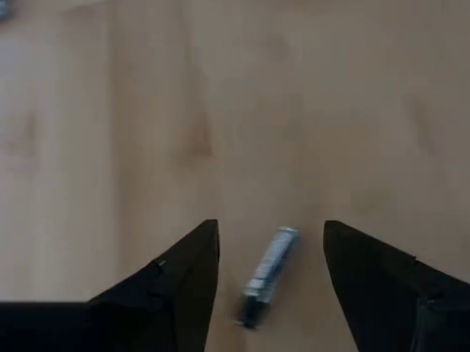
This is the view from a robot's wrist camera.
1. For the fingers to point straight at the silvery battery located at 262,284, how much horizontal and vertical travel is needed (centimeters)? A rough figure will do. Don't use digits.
Left by zero centimetres; down by three centimetres
